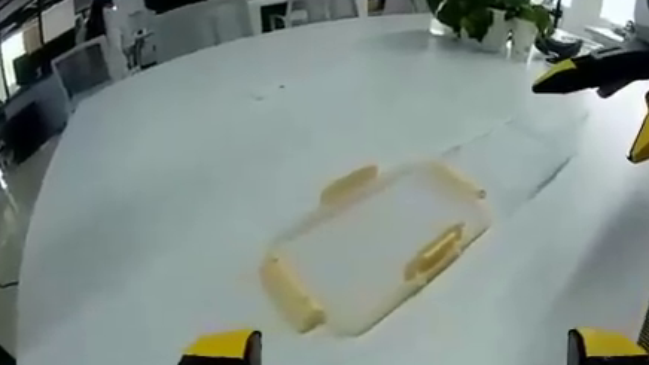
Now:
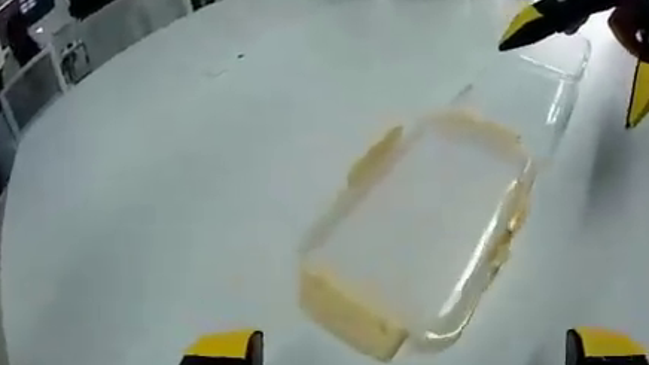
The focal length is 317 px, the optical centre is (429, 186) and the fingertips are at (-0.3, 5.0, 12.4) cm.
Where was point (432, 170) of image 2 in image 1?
[394, 207]
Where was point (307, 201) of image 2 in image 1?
[289, 210]
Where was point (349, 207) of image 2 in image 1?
[317, 221]
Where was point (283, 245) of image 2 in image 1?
[258, 241]
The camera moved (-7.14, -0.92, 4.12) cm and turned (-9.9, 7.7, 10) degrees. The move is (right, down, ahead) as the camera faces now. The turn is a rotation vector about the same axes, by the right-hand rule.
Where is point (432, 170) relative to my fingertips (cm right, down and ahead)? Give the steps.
Same point in image 1: (394, 207)
Lens distortion: small
Corrected for the turn = (394, 207) rotated by (9.9, -7.7, -10) degrees = (349, 162)
Parallax in x = 349 - 432 = -83 px
Pixels from centre = 349 - 429 = -80 px
Depth = (focal length · move right - pixels from centre · move ahead) / parallax = (317 · (-7.14) - (-80) · 4.12) / (-83) = (-2263.38 - (-329.6)) / (-83) = -1933.78 / (-83) = 23.3 cm
Right of the camera = (x - centre x) · depth / focal length = (432 - 429) · 23.3 / 317 = 0.2 cm
Down from the camera = (y - centre y) · depth / focal length = (170 - 186) · 23.3 / 317 = -1.2 cm
Offset = (right, down, depth) - fingertips = (0.2, -1.2, 23.3) - (-0.3, 5.0, 12.4) = (0.5, -6.2, 10.9) cm
Would the fingertips close on that exact spot? no
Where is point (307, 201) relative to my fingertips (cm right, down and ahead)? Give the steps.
Same point in image 1: (289, 210)
Lens distortion: too large to triangulate
Estimated depth ≈ 21.1 cm
Right of the camera ≈ -8.6 cm
Down from the camera ≈ 1.1 cm
Offset = (right, down, depth) - fingertips = (-8.6, 1.1, 21.1) - (-0.3, 5.0, 12.4) = (-8.3, -3.9, 8.7) cm
Would the fingertips close on that exact spot? no
